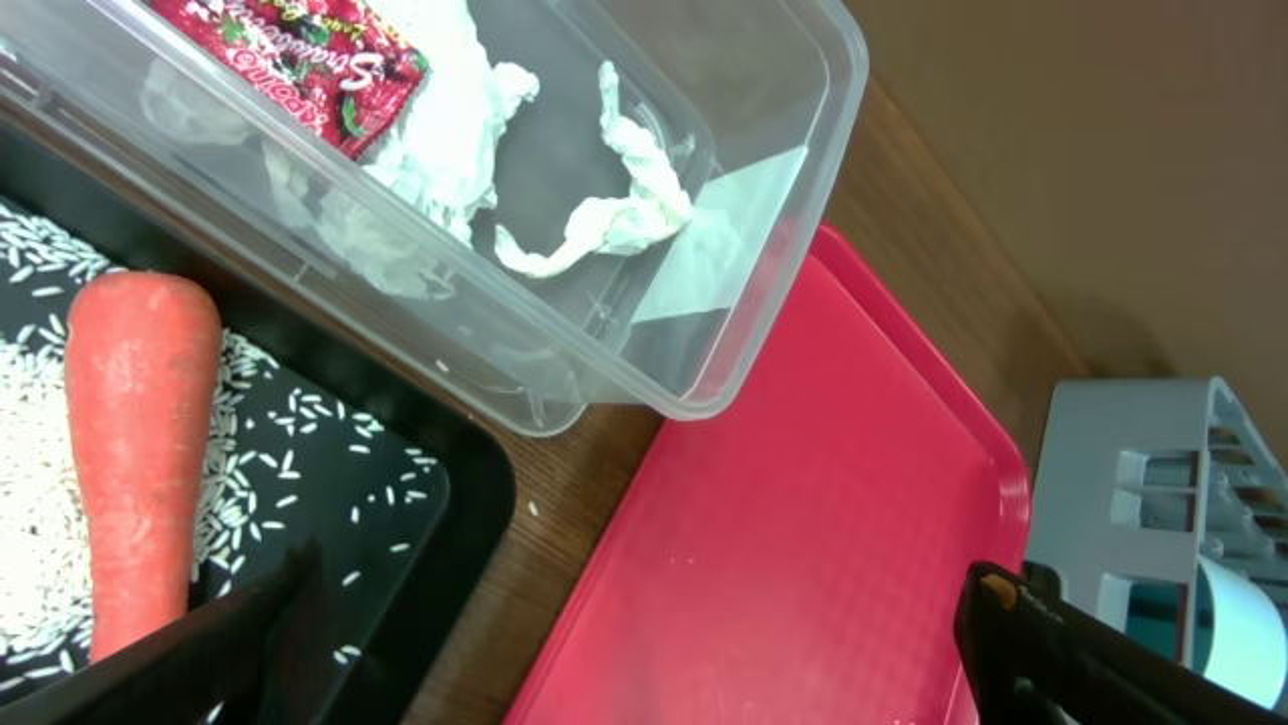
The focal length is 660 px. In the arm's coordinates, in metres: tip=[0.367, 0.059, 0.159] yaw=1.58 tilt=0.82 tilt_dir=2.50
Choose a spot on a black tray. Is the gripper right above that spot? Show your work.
Black tray: pixel (437, 548)
Spot straight below the gripper: (384, 522)
Error right in the image ≈ 0.019 m
Error up in the image ≈ -0.009 m
Image right, in the arm's axes = (cos(yaw), sin(yaw)) = (cos(1.58), sin(1.58)) = (-0.009, 1.000)
Image up, in the arm's axes = (-sin(yaw), cos(yaw)) = (-1.000, -0.009)
Move = error right * image right + error up * image up = 0.019 * (-0.009, 1.000) + (-0.009) * (-1.000, -0.009) = (0.009, 0.019) m
Target = tip + move = (0.367, 0.059) + (0.009, 0.019) = (0.376, 0.078) m
Length of the move = sqrt(0.009^2 + 0.019^2) = 0.021 m
Lined up (within 0.02 m)? 0.021 >= 0.02, so no
